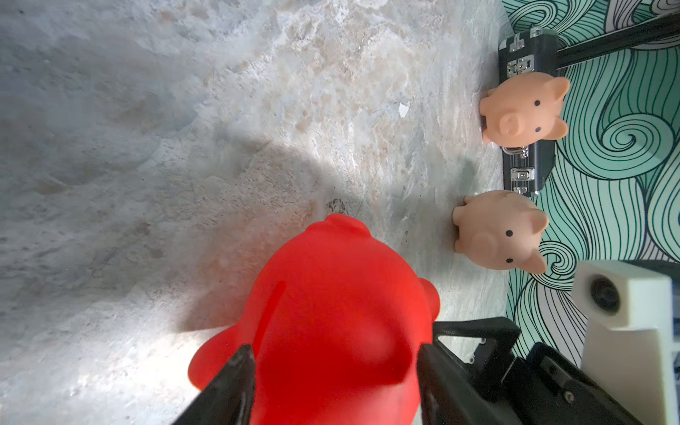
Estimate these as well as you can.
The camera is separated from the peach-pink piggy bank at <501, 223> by 31 centimeters.
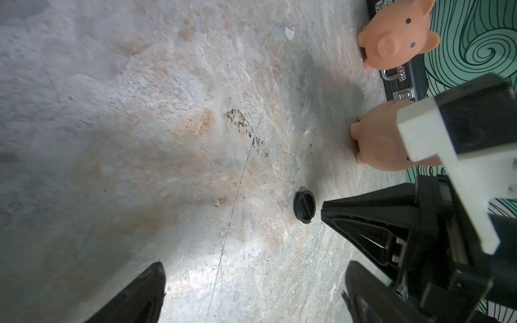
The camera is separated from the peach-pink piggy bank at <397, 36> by 31 centimeters.
